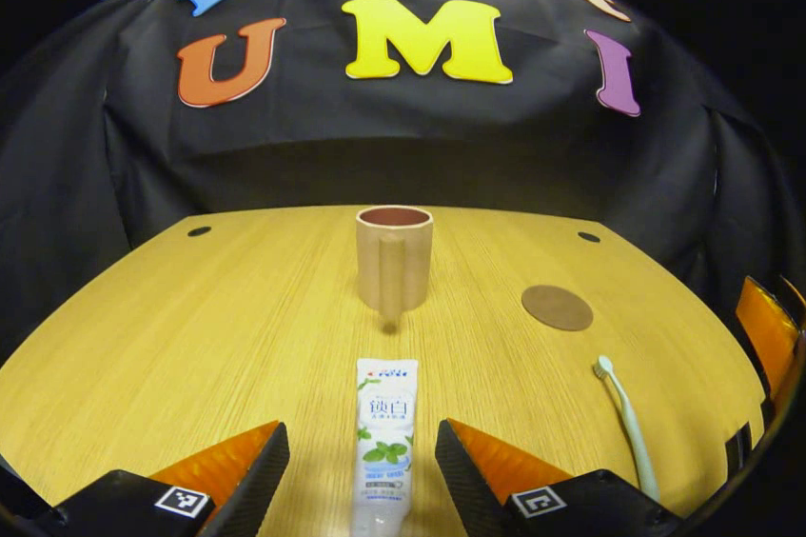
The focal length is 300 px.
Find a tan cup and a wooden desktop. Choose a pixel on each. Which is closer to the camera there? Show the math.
Tan cup: pixel (393, 257), depth ≈ 24.5 cm
Wooden desktop: pixel (219, 338), depth ≈ 27.0 cm
Depths: 24.5 < 27.0
Closer: tan cup
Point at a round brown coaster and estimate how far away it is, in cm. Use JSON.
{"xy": [557, 308], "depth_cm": 29.9}
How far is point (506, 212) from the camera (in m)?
0.592
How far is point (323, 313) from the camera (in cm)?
30.4
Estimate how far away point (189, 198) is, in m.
0.621
